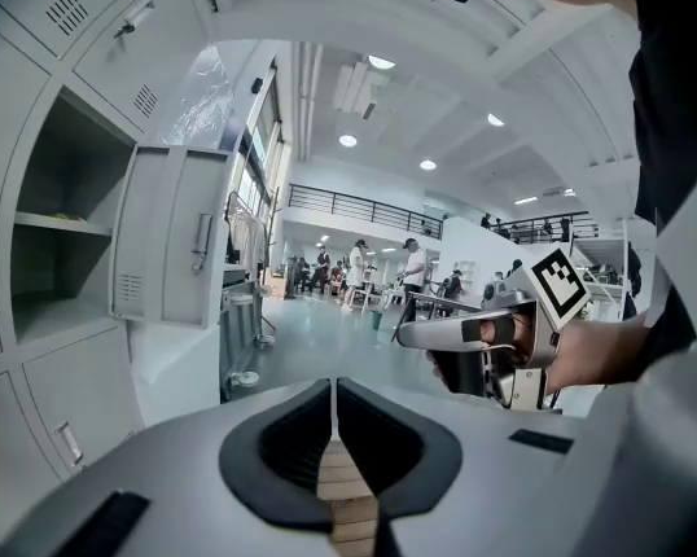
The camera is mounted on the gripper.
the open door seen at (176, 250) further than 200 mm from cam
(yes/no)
yes

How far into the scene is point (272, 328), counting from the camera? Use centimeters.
227.5 cm

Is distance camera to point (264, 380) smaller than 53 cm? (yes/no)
no

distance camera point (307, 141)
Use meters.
4.758 m

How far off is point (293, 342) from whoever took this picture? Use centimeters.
205.4 cm

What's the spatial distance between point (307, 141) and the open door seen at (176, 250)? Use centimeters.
584.5 cm

